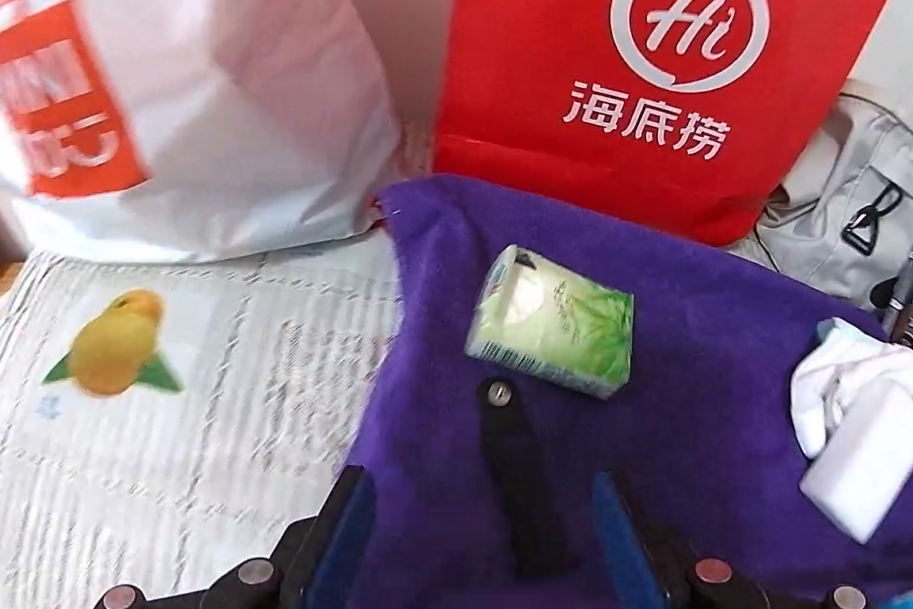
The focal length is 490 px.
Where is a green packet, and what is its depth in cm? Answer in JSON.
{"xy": [546, 322], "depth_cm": 21.7}
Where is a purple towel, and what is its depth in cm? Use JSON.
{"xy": [700, 433], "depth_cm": 23.6}
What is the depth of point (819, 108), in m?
0.21
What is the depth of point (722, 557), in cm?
20.1
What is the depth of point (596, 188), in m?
0.28
